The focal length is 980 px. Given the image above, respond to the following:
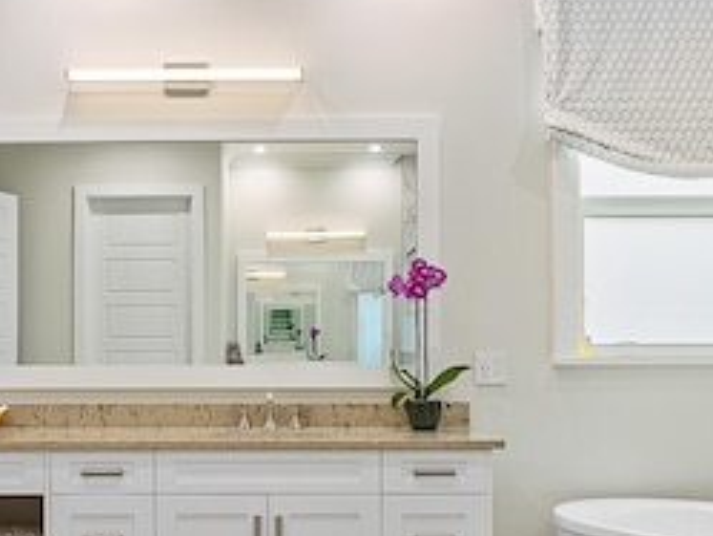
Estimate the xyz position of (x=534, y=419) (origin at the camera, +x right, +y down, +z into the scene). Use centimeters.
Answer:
(65, 57, 368)

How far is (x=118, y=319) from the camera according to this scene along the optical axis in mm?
3575

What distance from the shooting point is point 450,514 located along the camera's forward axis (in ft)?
10.2

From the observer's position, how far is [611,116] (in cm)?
376

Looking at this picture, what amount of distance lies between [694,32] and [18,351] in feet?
8.95

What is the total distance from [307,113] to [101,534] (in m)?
1.71

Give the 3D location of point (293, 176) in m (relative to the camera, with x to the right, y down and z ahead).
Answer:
(-0.24, -0.33, 3.70)

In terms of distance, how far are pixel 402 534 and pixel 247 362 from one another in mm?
916

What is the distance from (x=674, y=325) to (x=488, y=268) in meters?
0.75

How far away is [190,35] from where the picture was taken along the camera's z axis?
12.2 feet

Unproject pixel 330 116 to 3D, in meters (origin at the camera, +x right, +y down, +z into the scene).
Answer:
(-0.11, -0.55, 3.74)

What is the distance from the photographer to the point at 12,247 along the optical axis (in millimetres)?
3589

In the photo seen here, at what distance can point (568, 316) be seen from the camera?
3.73 m

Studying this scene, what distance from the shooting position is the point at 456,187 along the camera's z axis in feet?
12.3

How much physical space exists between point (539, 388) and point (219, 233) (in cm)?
132

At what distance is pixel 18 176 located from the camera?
3.61 m

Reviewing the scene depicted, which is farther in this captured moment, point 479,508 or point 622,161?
point 622,161

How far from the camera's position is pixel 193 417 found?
11.7 feet

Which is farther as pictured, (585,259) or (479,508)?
(585,259)

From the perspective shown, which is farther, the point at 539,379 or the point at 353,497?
the point at 539,379

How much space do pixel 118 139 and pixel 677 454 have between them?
237cm
